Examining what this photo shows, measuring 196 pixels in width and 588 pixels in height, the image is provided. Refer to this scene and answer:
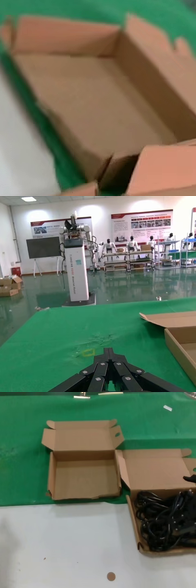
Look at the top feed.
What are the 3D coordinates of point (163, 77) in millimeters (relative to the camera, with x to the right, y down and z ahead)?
(97, -30, 526)

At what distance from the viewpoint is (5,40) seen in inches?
19.10

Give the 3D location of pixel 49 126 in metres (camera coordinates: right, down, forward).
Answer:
(-0.055, 0.033, 0.426)

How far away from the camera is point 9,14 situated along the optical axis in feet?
1.94

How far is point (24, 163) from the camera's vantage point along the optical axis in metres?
0.38

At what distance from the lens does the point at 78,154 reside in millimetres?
370

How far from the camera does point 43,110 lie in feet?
1.29

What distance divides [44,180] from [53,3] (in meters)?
0.40

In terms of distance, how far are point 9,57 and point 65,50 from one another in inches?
3.45

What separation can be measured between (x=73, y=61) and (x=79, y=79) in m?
0.04

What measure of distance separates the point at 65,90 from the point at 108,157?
0.548 ft

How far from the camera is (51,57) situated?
1.764 feet

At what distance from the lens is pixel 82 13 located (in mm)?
688

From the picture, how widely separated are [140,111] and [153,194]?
0.18m

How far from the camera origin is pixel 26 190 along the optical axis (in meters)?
0.36

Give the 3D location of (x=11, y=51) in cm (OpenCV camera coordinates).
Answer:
(-11.3, -6.1, 49.9)

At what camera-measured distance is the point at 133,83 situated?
0.57 metres
